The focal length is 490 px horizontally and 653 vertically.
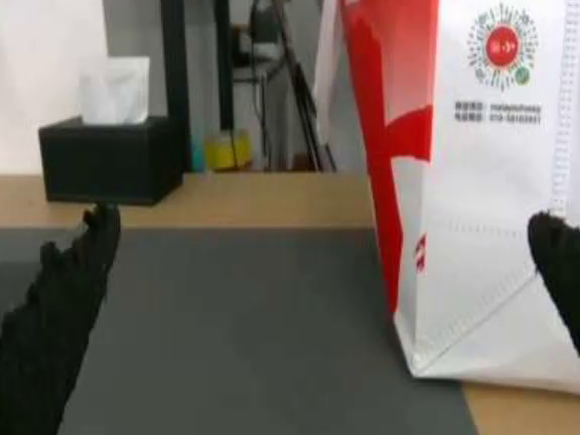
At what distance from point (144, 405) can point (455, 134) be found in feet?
0.95

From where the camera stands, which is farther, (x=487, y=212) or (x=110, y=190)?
(x=110, y=190)

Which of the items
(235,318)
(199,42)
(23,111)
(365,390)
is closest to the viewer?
(365,390)

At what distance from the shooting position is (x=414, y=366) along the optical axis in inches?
15.62

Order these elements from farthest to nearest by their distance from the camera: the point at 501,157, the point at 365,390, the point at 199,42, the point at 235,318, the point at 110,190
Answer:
the point at 199,42 → the point at 110,190 → the point at 235,318 → the point at 365,390 → the point at 501,157

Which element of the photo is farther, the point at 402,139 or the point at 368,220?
the point at 368,220

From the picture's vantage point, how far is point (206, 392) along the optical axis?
0.41 metres

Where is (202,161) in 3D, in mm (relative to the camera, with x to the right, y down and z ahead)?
(-213, -102, 1190)

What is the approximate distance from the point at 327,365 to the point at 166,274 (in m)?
0.24

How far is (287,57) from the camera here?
2.78 metres

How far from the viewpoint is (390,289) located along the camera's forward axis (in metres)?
0.42

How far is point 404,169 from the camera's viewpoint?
1.262 feet

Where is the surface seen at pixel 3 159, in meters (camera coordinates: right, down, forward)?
(-0.586, -0.089, 0.990)

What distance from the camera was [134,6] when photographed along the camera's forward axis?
103.6cm

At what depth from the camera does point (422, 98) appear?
0.37m

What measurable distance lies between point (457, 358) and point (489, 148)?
0.13m

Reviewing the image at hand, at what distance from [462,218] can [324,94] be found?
0.510 ft

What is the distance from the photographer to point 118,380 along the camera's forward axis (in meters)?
0.42

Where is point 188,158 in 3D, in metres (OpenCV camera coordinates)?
(-0.231, -0.100, 1.109)

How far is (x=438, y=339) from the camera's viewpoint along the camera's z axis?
388mm

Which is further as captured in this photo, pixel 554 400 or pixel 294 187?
pixel 294 187

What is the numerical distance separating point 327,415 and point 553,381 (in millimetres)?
174

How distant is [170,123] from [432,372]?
1.946ft
